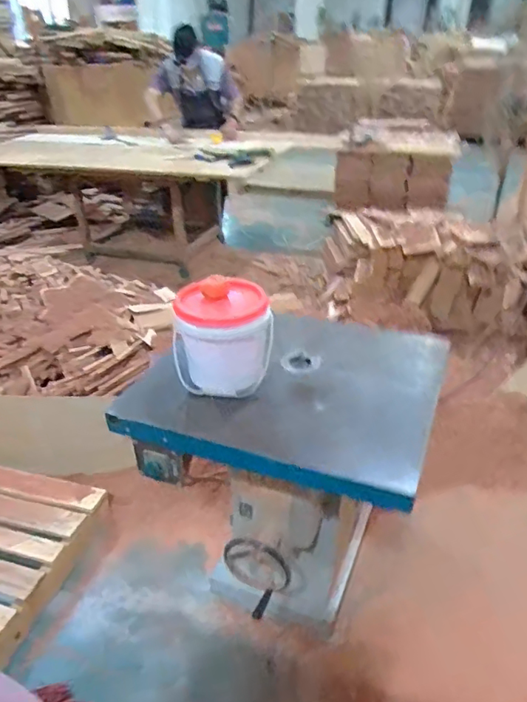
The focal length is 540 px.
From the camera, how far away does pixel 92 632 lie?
1.49m

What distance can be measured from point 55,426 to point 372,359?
3.980ft

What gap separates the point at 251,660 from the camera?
140.5 cm

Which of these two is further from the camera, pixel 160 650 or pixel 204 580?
pixel 204 580

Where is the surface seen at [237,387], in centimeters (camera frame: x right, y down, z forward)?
(-5.7, 8.1, 117.1)

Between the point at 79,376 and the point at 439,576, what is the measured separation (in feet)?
5.19

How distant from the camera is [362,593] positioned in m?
1.63

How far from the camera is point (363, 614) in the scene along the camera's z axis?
158.0cm

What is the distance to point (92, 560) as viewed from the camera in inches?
64.89

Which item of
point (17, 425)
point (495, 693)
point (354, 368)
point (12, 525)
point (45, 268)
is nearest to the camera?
point (354, 368)

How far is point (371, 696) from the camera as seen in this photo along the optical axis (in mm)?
1431

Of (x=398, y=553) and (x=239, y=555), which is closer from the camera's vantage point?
(x=239, y=555)

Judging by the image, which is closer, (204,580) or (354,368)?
(354,368)

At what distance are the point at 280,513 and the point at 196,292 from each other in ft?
1.96

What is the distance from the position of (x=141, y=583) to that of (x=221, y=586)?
263mm

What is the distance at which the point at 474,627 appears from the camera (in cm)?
168.8

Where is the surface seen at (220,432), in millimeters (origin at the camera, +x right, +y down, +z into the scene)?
(-96, 184, 1193)

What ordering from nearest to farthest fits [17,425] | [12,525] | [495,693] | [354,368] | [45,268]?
[354,368] → [495,693] → [12,525] → [17,425] → [45,268]

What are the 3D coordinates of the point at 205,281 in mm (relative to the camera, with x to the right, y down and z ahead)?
(-130, -152, 1200)

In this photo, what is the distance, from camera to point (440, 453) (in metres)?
2.13

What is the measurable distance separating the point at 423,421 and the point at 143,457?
1.950ft

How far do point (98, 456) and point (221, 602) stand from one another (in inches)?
27.80

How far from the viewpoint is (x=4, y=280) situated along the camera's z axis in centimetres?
248.8
